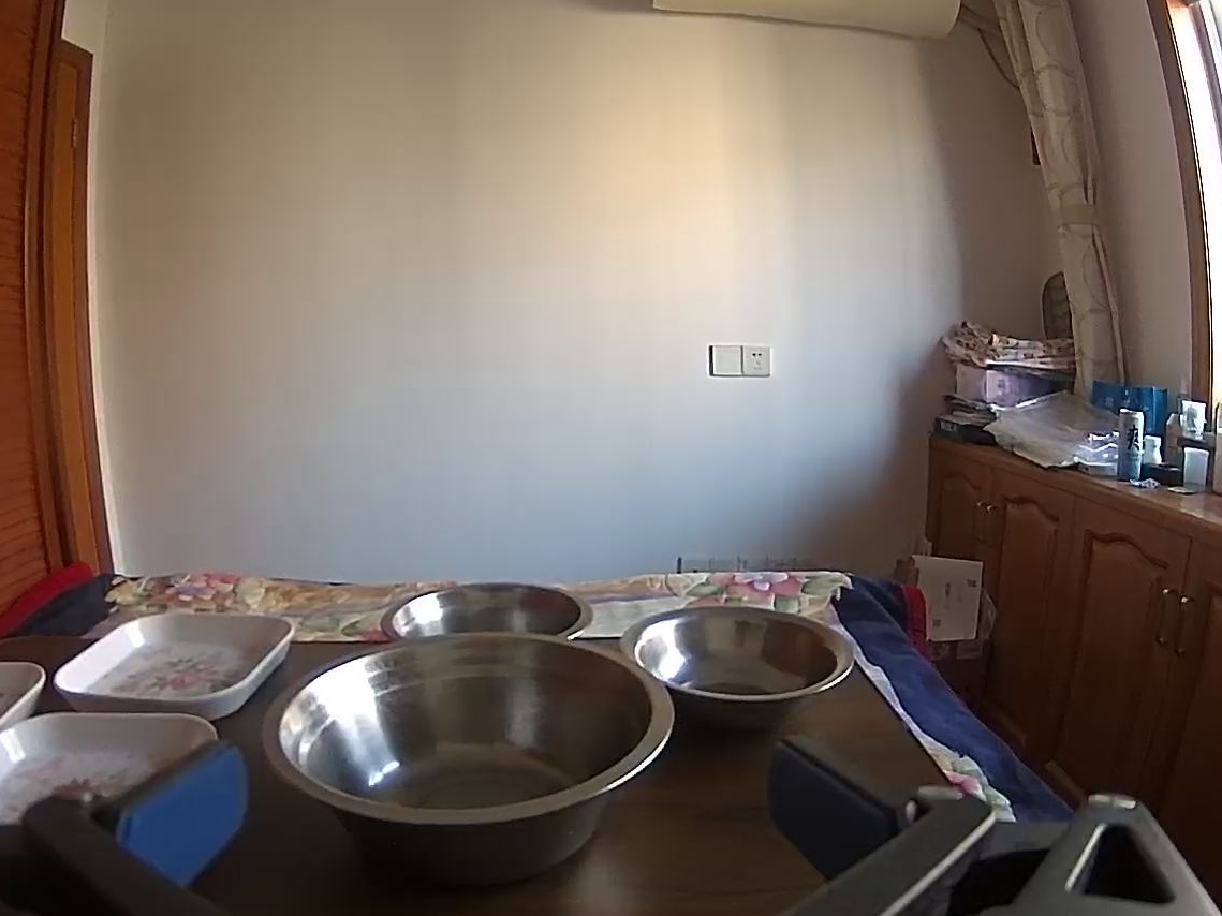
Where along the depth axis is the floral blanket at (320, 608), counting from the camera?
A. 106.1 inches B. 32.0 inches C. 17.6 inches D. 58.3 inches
D
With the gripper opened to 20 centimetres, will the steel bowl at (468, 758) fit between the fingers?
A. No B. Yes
B
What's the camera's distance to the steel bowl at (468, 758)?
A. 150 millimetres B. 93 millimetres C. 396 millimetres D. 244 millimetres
C
